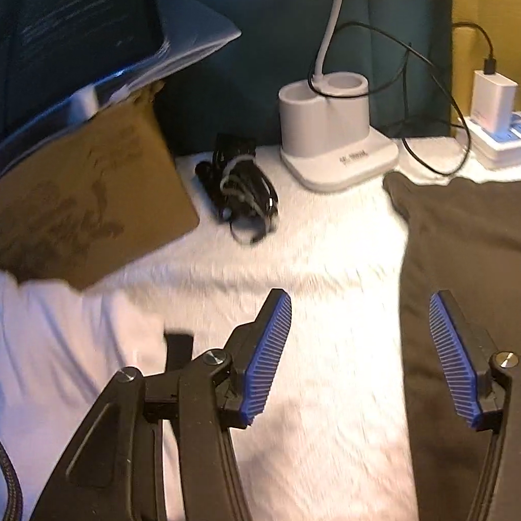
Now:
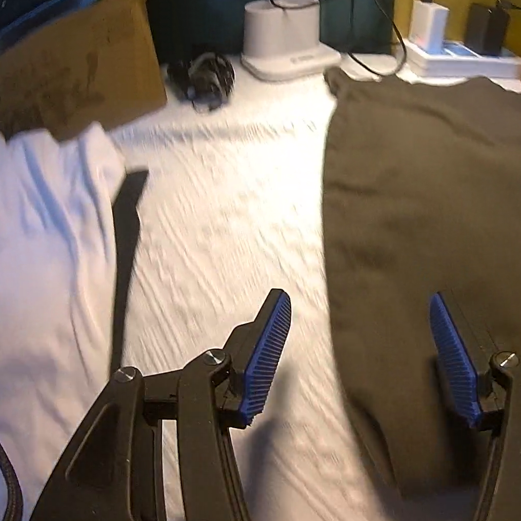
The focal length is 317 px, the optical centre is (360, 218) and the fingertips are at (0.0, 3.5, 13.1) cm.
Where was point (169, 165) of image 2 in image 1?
[216, 327]
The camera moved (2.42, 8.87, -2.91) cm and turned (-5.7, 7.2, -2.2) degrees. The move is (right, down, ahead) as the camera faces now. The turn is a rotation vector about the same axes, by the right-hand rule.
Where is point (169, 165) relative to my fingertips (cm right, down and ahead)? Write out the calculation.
In image 1: (216, 327)
Lens distortion: too large to triangulate
Depth by eye ≈ 20.2 cm
Right of the camera ≈ -14.2 cm
Down from the camera ≈ -3.9 cm
Offset = (right, down, depth) - fingertips = (-14.2, -3.9, 20.2) - (0.0, 3.5, 13.1) = (-14.2, -7.4, 7.1) cm
Between the fingers? no
